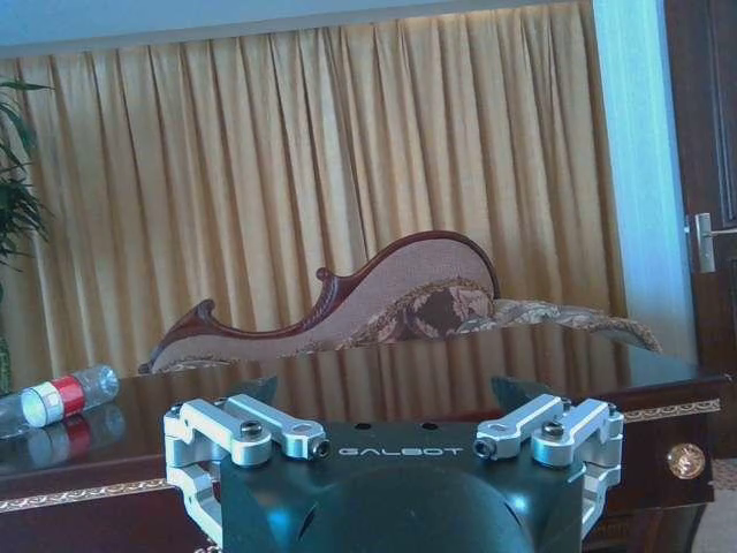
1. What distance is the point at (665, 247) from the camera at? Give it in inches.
About 77.5 inches
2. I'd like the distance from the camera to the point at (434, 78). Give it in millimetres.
About 2653 millimetres
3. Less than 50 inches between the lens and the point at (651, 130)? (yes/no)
No
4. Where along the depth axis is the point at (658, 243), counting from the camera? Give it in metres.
About 2.007 metres
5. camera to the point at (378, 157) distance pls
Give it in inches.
About 104.3 inches
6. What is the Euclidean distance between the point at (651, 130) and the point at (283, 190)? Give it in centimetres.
About 184.1 centimetres
